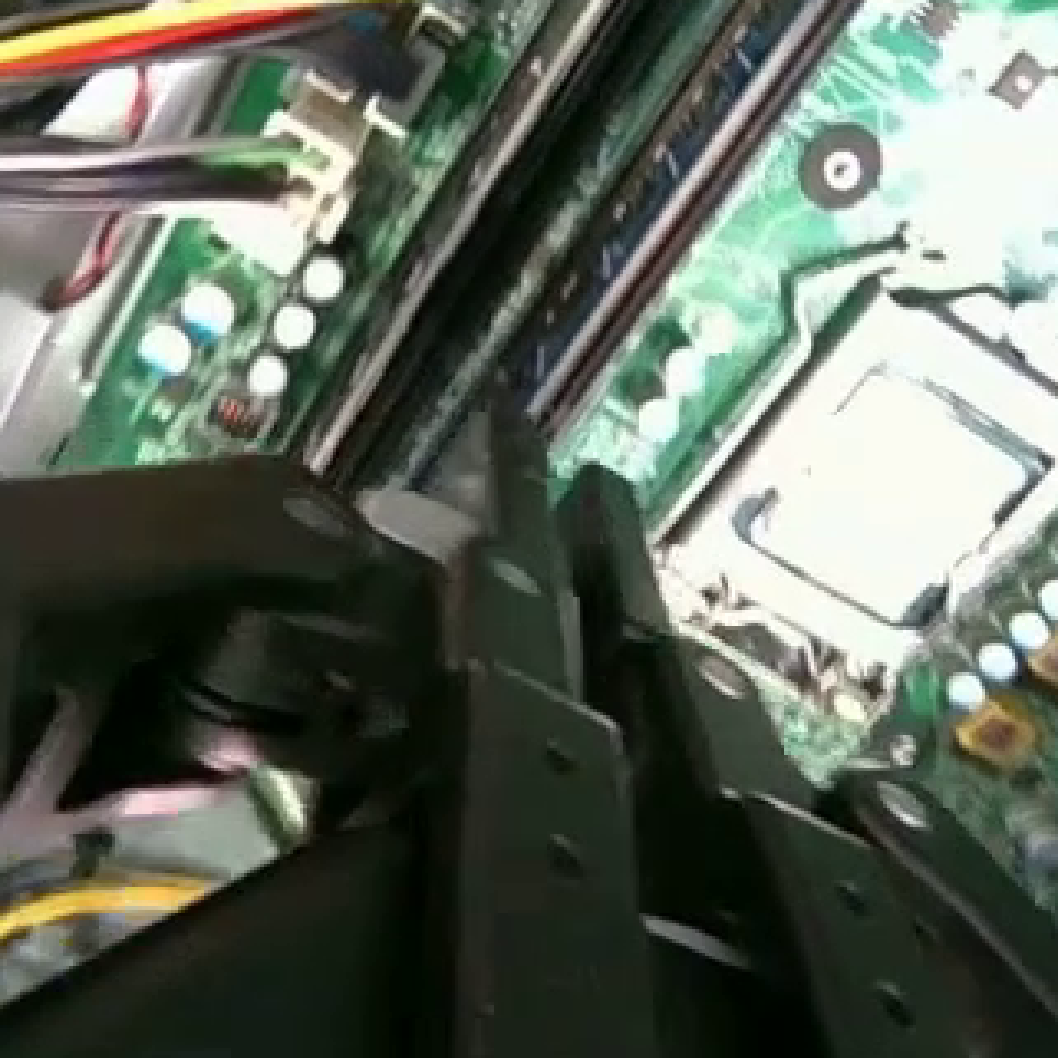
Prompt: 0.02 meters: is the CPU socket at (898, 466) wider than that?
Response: yes

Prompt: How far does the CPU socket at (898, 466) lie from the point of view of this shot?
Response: 20.5 centimeters

